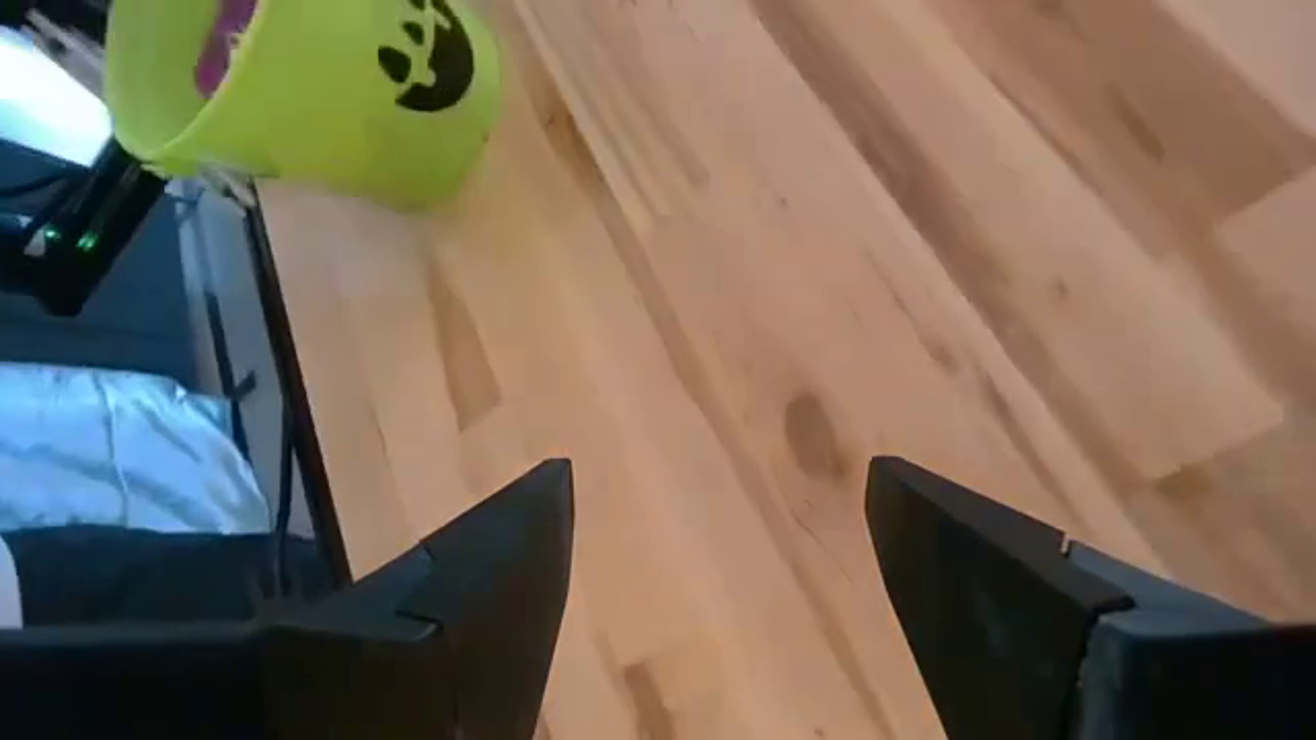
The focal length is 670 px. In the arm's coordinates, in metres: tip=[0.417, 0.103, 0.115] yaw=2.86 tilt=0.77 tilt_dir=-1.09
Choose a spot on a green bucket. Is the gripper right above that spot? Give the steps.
Green bucket: pixel (309, 93)
Going straight down, the gripper lands at: (918, 486)
Error right in the image ≈ -0.194 m
Error up in the image ≈ 0.150 m
Image right, in the arm's axes = (cos(yaw), sin(yaw)) = (cos(2.86), sin(2.86)) = (-0.961, 0.278)
Image up, in the arm's axes = (-sin(yaw), cos(yaw)) = (-0.278, -0.961)
Move = error right × image right + error up × image up = -0.194 × (-0.961, 0.278) + 0.150 × (-0.278, -0.961) = (0.145, -0.198) m
Target = tip + move = (0.417, 0.103) + (0.145, -0.198) = (0.562, -0.095) m
Length of the move = √(0.145² + (-0.198)²) = 0.245 m
Lined up (within 0.02 m)? 0.245 ≥ 0.02, so no
